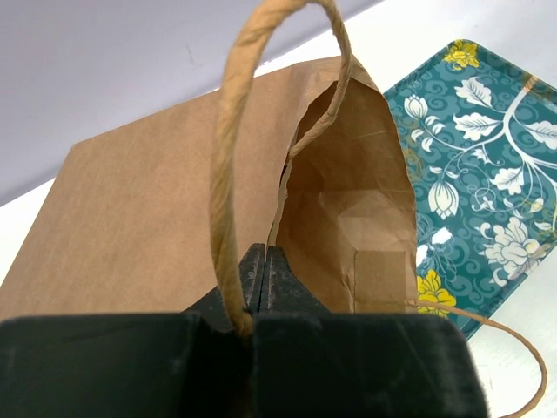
Identify the one closer to the camera: point (510, 50) or point (14, 242).

point (14, 242)

